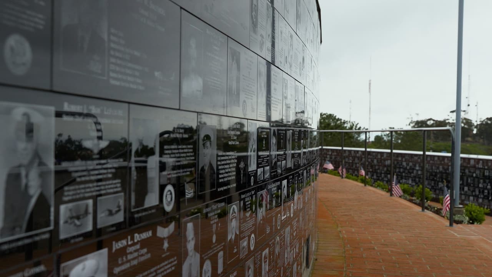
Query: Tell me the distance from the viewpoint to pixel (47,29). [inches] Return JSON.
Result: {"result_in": 53}
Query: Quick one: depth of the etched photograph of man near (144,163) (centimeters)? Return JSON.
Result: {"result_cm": 149}
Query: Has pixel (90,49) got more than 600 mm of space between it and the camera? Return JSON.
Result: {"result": true}
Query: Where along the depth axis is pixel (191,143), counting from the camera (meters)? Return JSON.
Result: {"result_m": 1.63}
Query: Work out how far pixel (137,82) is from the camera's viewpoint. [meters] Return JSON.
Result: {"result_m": 1.48}
